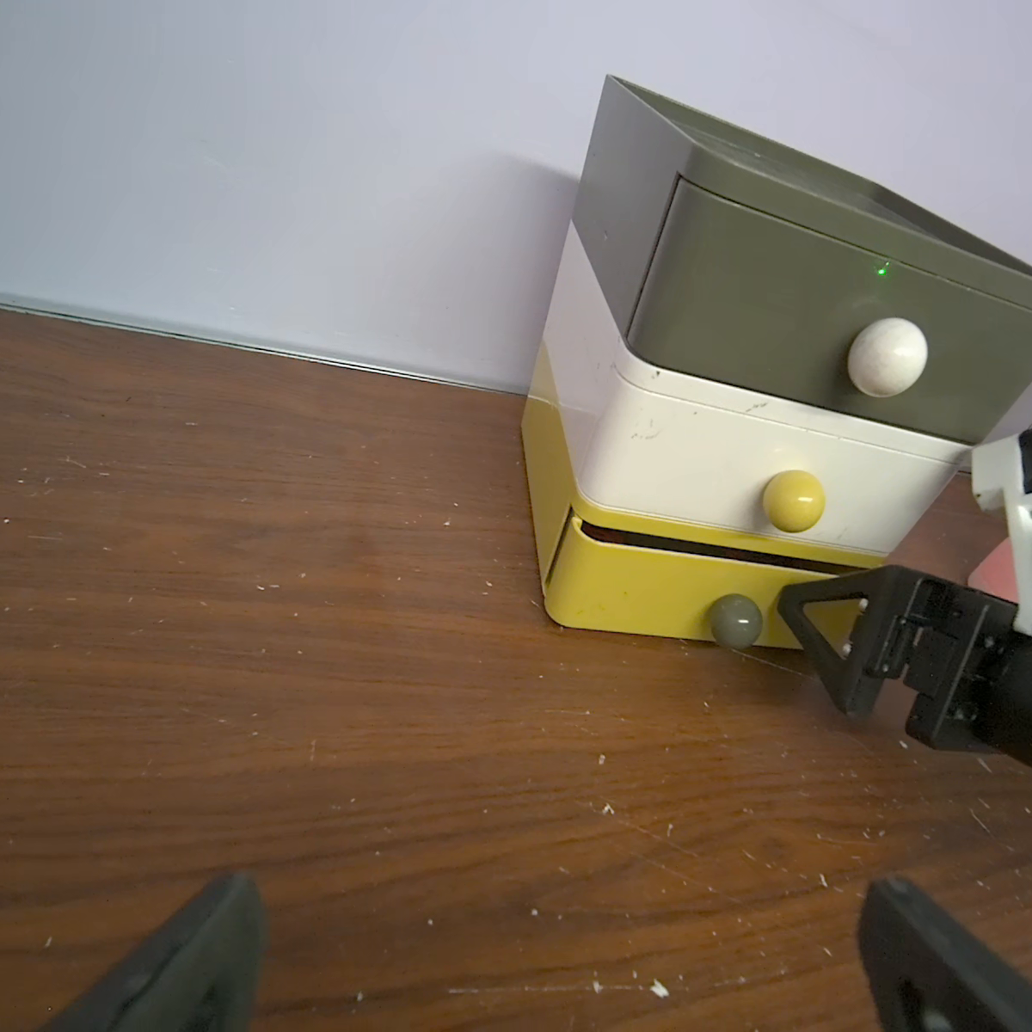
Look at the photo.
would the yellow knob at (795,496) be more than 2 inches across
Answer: No.
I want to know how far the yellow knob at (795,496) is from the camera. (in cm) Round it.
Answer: 28 centimetres.
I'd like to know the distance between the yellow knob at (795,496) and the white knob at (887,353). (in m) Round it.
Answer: Somewhere around 0.07 metres.
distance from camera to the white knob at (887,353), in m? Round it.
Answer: 0.23 metres or so.
